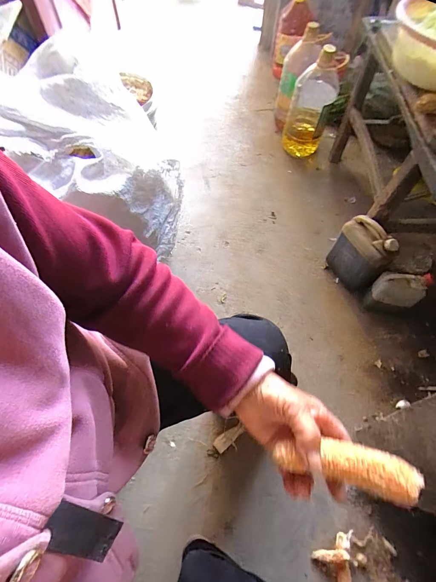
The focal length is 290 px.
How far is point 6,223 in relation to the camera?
6.90 inches

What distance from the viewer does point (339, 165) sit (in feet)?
3.99

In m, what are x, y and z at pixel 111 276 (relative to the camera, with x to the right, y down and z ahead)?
(-0.101, -0.014, 0.279)

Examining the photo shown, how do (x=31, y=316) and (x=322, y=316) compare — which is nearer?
(x=31, y=316)

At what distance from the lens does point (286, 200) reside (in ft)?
3.79

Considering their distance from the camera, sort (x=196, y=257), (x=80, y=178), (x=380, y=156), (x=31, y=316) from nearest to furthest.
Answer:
(x=31, y=316) → (x=80, y=178) → (x=196, y=257) → (x=380, y=156)

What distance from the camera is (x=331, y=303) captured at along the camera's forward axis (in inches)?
37.40

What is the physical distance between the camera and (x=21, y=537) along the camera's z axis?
155 mm

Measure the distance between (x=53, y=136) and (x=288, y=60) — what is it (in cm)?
123.3

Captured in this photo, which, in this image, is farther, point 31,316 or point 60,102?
point 60,102

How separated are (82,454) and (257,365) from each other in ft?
0.58

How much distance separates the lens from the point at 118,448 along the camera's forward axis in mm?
338

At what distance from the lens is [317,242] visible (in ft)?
3.48

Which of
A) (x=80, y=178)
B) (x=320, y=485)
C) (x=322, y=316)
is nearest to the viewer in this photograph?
(x=80, y=178)

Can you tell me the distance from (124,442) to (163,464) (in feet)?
1.49

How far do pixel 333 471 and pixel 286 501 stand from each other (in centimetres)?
55.3

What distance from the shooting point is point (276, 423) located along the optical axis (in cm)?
28.1

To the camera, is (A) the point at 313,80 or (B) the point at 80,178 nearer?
(B) the point at 80,178

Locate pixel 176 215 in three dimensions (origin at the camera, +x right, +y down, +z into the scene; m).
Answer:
(-0.111, -0.205, 0.794)

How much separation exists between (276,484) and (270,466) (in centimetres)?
3.8

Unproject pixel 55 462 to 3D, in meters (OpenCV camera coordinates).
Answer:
(-0.108, 0.114, 0.195)

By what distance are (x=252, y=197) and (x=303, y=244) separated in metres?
0.28

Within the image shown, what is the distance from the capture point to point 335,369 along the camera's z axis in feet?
2.74
